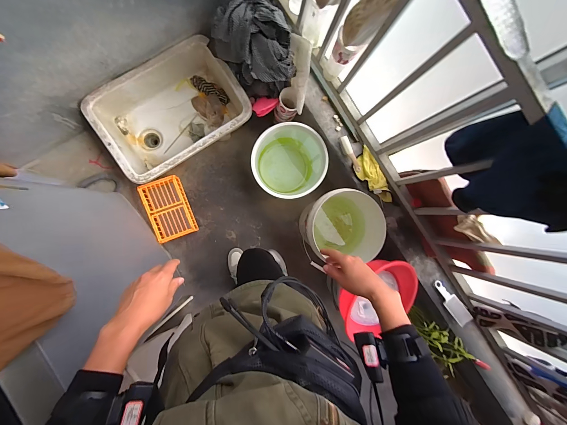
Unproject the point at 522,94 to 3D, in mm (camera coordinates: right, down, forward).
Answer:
(425, -209, 454)

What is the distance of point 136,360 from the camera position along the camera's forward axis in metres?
0.870

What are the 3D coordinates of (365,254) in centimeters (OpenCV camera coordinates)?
(32.7, 16.9, 101.2)

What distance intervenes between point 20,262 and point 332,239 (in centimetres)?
108.2

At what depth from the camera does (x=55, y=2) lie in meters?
0.674

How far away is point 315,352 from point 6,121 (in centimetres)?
124.4

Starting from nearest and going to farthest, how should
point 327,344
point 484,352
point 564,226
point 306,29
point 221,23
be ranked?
point 327,344, point 564,226, point 306,29, point 221,23, point 484,352

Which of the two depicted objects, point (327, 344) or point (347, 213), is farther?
point (347, 213)

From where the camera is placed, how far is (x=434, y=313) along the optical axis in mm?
1122

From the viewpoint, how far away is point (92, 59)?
873mm

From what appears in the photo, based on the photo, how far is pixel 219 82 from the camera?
1.187 m

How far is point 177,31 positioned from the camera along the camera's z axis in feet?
3.195

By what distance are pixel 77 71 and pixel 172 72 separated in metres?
0.339

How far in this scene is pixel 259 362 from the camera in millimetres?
356

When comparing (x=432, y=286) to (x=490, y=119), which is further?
(x=432, y=286)

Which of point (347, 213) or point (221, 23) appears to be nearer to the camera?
point (221, 23)

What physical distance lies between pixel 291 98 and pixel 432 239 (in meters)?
0.762

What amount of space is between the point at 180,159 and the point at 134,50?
1.364ft

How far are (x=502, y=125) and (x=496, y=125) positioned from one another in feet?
0.048

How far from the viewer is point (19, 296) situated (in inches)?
15.56

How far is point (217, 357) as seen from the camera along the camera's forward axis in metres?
0.386

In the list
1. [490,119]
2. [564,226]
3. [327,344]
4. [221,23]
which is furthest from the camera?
[221,23]

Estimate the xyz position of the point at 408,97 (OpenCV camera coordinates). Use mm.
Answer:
(370, -342, 757)
